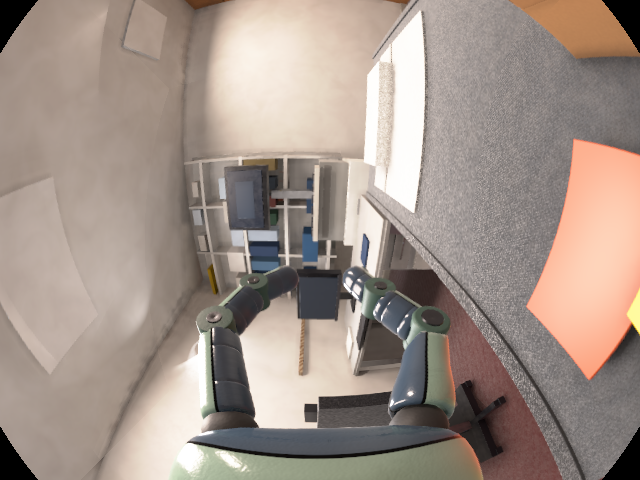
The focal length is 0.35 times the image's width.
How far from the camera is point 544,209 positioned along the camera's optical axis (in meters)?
0.258

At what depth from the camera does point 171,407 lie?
128.1 cm

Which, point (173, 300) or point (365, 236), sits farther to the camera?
point (173, 300)

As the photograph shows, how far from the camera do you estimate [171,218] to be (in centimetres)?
232.0

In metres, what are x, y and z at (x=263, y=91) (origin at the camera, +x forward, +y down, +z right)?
(2.192, -1.768, -0.673)

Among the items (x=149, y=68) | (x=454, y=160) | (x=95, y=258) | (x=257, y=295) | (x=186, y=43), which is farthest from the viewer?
(x=186, y=43)

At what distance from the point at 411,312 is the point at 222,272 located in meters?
3.253

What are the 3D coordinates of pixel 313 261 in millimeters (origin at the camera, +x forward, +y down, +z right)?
(2656, 257, -78)

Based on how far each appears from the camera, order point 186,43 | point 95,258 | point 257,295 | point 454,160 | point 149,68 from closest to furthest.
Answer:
point 257,295 < point 454,160 < point 95,258 < point 149,68 < point 186,43

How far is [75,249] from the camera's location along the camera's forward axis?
0.921m

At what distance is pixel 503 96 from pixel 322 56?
8.395 ft

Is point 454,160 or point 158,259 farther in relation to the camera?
point 158,259

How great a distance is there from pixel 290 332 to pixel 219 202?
1779mm

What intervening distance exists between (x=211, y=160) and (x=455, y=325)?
113.05 inches

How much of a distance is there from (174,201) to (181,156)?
612 mm

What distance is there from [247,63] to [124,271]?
266.5cm

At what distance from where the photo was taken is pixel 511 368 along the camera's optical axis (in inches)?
11.15

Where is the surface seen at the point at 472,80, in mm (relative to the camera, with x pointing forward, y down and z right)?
(395, -434, 415)

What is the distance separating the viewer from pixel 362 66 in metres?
2.080

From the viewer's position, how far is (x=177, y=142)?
88.22 inches

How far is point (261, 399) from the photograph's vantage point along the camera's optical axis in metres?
1.569

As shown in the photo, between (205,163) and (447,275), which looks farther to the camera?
(205,163)

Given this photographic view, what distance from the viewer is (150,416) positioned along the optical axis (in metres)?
1.117
